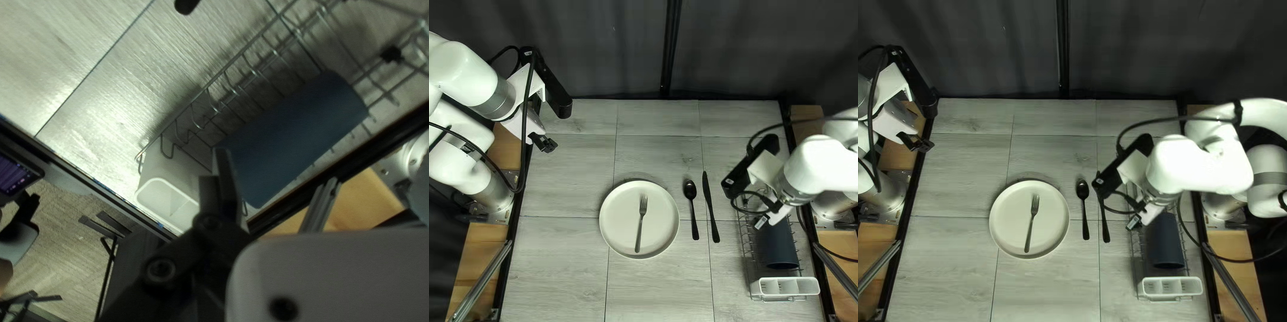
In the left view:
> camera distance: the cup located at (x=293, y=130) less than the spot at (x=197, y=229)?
no
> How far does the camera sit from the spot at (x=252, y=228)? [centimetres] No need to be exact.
Approximately 50 centimetres.
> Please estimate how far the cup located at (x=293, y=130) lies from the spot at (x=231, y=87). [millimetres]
It's about 92 millimetres.
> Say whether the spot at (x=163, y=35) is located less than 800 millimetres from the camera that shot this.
yes
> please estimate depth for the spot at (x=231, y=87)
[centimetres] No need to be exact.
That's 38 centimetres.
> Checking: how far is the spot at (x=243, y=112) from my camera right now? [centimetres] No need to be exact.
The depth is 40 centimetres.
